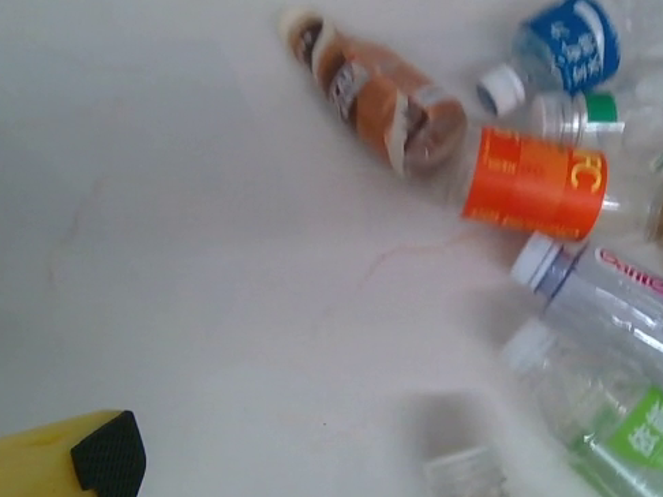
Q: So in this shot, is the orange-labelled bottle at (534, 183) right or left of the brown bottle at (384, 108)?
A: right
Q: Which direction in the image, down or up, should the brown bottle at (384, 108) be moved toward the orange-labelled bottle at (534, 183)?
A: down
